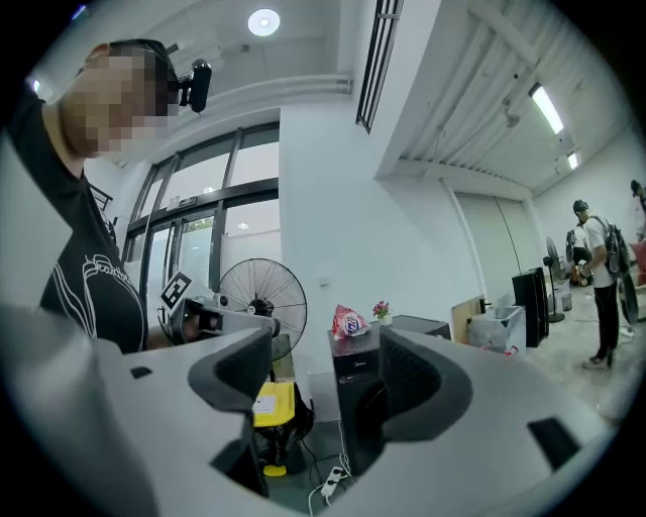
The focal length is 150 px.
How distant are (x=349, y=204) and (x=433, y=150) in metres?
1.464

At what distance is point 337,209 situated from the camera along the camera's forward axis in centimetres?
158.2

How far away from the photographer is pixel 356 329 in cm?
78.7

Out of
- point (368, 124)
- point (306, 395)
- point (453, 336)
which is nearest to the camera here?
point (306, 395)

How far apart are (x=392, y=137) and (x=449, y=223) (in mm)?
1281

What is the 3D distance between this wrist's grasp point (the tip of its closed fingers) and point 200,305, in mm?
159

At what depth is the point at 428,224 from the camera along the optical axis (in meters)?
1.576

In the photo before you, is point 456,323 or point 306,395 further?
point 456,323

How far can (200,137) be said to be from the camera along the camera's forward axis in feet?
7.221

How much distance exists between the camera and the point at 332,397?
1031 millimetres

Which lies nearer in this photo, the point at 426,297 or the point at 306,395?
the point at 306,395

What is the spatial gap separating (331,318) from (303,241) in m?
0.771

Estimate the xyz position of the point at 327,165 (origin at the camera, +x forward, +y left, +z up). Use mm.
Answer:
(1753, -69, 1145)

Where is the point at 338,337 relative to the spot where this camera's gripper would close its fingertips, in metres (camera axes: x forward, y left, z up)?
(0.679, -0.099, -0.402)

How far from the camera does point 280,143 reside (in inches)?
73.67

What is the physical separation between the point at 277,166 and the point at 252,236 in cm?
118.1

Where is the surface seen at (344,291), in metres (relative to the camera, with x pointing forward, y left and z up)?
(1.372, -0.208, -0.325)

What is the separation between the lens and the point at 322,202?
1.602 metres

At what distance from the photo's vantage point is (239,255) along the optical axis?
5.733 ft

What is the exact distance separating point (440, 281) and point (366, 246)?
36.22 inches

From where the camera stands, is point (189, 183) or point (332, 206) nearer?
point (332, 206)

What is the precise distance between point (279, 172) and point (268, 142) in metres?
1.197

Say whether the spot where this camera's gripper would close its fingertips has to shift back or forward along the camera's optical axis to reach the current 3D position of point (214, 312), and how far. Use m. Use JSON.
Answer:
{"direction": "forward", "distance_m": 0.053}

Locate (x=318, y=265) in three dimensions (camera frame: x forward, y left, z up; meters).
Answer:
(1.427, 0.034, -0.085)

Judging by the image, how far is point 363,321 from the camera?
809mm

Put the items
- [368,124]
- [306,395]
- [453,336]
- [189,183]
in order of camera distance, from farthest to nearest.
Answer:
1. [189,183]
2. [368,124]
3. [453,336]
4. [306,395]

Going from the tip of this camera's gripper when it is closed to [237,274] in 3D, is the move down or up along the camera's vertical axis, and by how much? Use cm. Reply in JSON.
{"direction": "down", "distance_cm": 9.1}
